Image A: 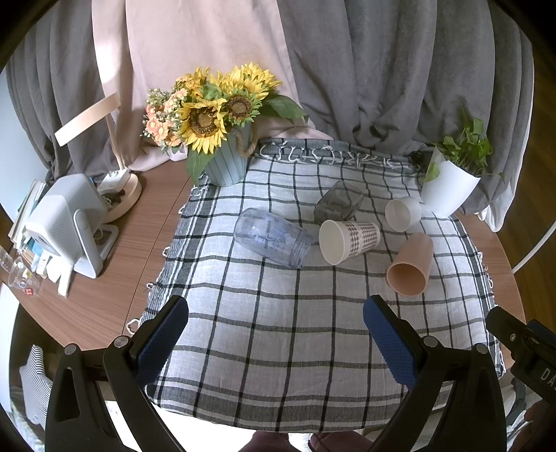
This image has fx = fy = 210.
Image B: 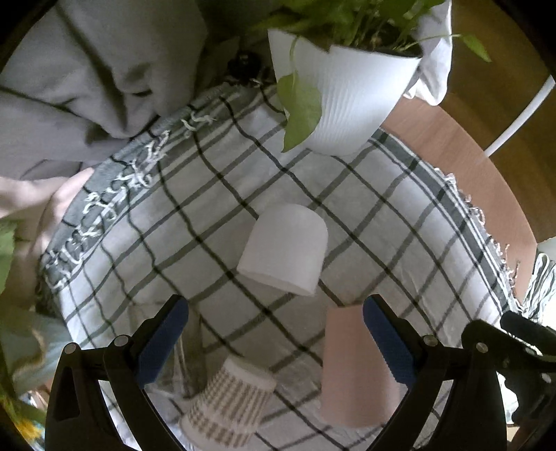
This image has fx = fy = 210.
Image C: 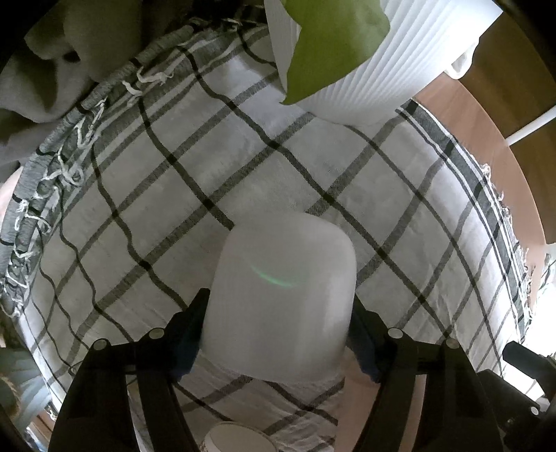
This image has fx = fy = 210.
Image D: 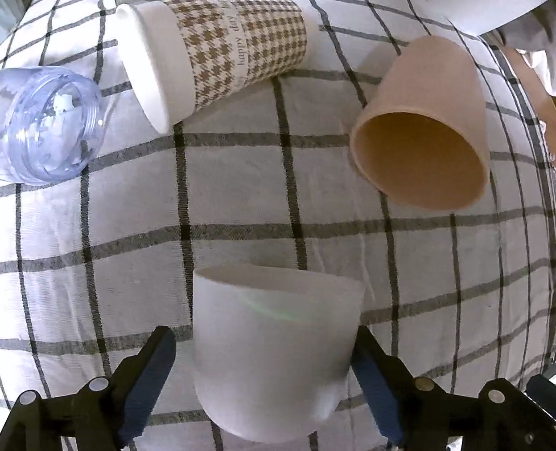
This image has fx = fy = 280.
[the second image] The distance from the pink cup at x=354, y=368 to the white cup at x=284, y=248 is 0.108 m.
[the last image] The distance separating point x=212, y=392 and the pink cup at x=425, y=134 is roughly 0.185 m.
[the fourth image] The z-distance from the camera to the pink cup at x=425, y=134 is 0.154 m.
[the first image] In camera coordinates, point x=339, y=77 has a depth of 0.367 m.
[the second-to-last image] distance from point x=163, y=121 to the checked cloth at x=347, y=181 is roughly 0.158 m
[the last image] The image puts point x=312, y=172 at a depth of 0.154 m.
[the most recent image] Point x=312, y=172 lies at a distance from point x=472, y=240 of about 0.133 m.
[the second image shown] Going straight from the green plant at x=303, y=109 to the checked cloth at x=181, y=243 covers 0.188 m.
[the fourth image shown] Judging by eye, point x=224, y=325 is 0.082 m from the camera.
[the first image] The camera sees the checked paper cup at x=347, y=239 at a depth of 0.313 m.
